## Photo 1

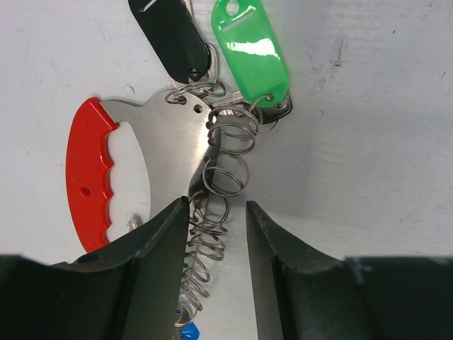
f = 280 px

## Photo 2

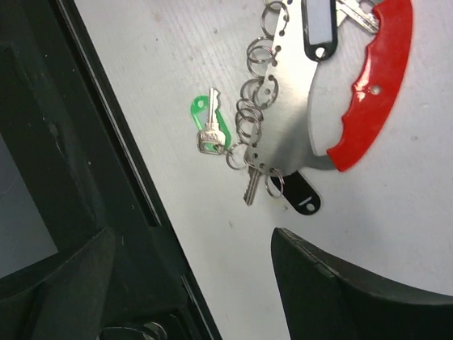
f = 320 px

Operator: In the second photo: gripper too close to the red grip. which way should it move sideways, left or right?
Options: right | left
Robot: left
